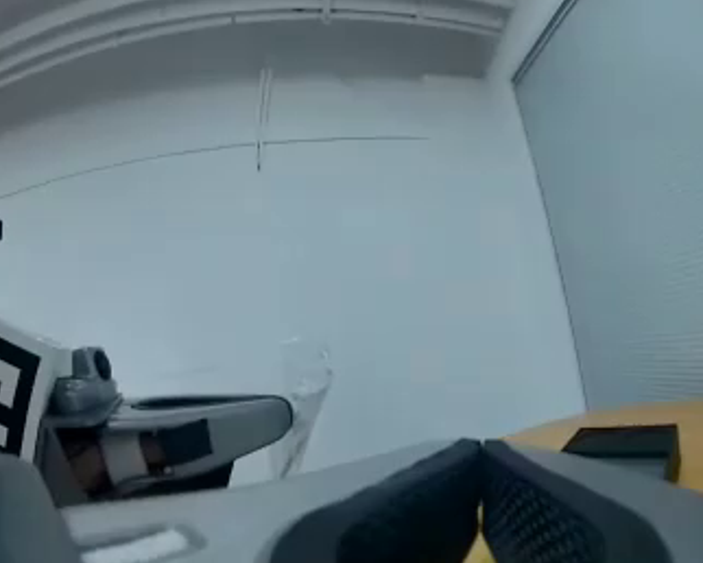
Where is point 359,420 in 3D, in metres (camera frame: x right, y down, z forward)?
(0.009, 0.611, 1.449)

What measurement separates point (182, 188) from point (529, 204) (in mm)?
1823

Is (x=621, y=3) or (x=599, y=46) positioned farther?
(x=599, y=46)

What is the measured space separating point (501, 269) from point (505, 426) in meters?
0.80

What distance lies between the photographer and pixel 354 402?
4.816 feet

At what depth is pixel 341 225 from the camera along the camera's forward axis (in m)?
1.66

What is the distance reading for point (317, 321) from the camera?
1562 mm

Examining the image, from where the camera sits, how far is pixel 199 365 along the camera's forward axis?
156.0cm

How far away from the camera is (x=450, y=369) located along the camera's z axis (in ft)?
4.80

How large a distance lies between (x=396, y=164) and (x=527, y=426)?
1519 mm

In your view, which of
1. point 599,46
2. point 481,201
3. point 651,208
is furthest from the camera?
point 481,201

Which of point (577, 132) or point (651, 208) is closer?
point (651, 208)

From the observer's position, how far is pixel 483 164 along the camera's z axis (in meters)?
1.70

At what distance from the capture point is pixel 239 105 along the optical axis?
187.3 centimetres

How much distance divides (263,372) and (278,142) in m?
1.16

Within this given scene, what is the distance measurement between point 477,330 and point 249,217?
1.24m

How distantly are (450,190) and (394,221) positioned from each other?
1.172ft

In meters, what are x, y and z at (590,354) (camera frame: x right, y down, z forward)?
(0.989, 0.331, 1.130)

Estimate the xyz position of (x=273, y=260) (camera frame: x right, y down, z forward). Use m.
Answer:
(-0.367, -0.096, 1.642)

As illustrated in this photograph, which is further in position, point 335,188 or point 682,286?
point 335,188

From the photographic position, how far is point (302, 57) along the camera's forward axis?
194.4cm

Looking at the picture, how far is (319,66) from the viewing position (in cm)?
191.9

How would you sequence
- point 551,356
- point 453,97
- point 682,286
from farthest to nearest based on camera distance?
point 453,97 > point 551,356 > point 682,286
